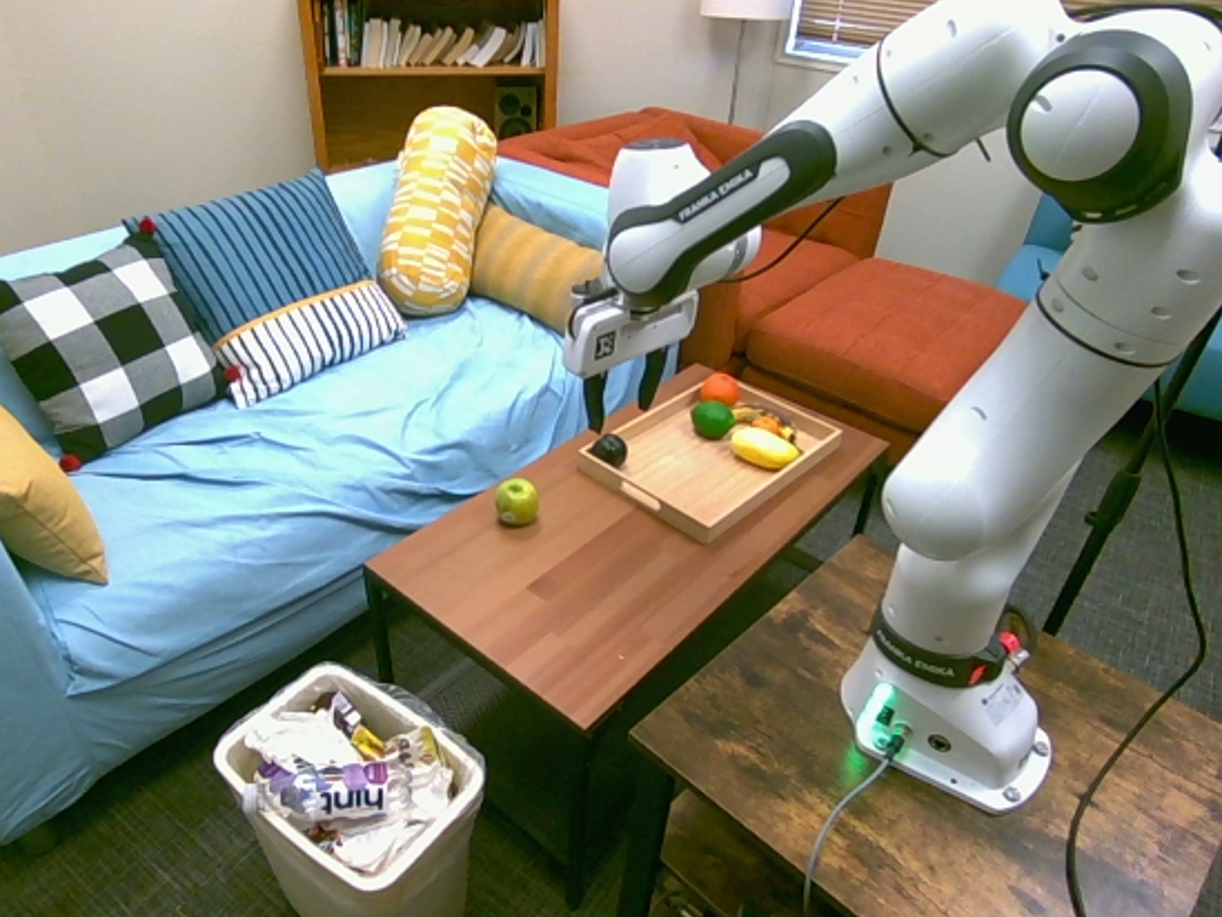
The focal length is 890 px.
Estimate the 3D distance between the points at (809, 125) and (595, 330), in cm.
34.0
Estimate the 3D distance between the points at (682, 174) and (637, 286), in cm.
14.5
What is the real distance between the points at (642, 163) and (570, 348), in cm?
21.6
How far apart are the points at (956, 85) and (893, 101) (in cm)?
5.0
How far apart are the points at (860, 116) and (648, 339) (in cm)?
40.3
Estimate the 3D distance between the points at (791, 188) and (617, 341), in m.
0.327
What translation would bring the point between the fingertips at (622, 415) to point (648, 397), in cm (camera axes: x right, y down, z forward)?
3.5, -2.4, 0.7
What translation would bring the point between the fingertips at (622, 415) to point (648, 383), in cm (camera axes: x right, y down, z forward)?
3.4, -4.0, -0.2
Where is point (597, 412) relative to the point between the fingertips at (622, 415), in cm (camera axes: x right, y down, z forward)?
-3.5, 0.0, -4.8
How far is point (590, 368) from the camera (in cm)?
103.5
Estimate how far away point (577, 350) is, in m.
1.017
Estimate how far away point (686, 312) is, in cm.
111.1
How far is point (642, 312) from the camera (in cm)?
103.6
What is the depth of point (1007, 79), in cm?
66.2
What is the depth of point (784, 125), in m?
0.754
